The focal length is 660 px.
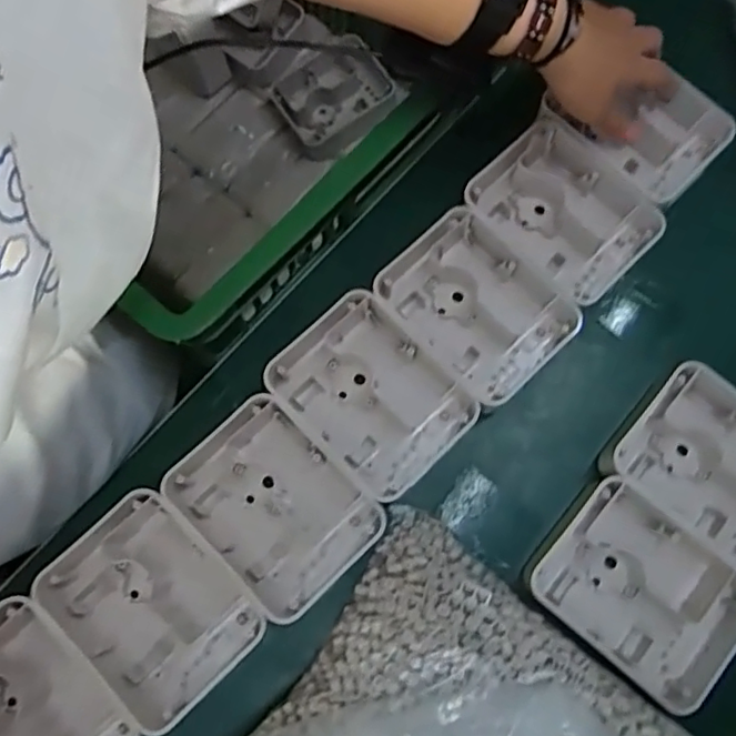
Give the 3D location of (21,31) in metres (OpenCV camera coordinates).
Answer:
(-0.111, -0.108, 0.221)

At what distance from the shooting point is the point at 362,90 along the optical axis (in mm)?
810

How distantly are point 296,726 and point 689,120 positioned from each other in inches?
20.38

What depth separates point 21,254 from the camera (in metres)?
0.223

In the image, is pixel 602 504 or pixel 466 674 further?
pixel 602 504

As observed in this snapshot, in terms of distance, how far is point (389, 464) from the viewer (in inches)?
18.72

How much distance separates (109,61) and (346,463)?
28.0 centimetres

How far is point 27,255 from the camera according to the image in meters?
0.226

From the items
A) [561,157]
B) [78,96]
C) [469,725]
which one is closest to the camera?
[78,96]

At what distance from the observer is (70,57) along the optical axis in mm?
241

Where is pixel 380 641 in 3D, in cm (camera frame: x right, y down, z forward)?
(0.8, 16.3, 39.3)

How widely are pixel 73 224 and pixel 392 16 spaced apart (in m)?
0.212

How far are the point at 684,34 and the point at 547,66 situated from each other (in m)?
0.226

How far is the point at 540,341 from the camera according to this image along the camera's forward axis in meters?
0.494

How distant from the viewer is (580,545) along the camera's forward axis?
0.453m

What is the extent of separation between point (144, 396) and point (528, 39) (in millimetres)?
348

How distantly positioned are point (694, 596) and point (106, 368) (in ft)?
1.405

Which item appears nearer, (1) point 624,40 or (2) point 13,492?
(2) point 13,492

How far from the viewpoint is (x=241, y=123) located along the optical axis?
0.824 m

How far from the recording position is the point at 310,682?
410 millimetres

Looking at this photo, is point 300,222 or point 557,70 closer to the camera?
point 557,70

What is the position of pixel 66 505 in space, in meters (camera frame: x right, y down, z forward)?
(-0.197, 0.090, 0.444)

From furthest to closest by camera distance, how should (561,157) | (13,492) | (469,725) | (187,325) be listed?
1. (561,157)
2. (187,325)
3. (13,492)
4. (469,725)
